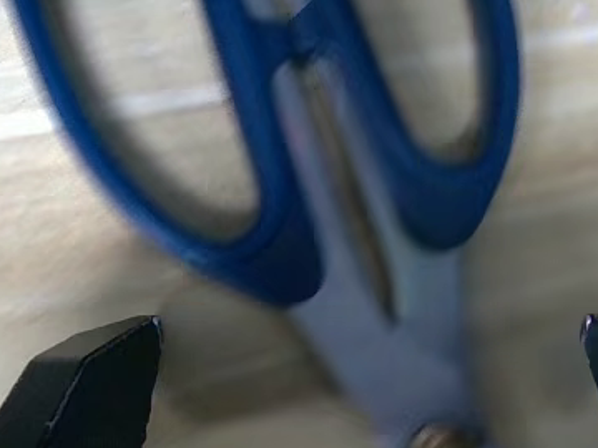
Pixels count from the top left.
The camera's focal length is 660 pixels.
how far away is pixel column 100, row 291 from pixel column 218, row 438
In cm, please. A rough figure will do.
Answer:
3 centimetres.
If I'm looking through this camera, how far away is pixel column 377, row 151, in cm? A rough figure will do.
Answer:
10 centimetres.
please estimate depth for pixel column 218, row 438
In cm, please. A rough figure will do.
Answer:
10 centimetres.
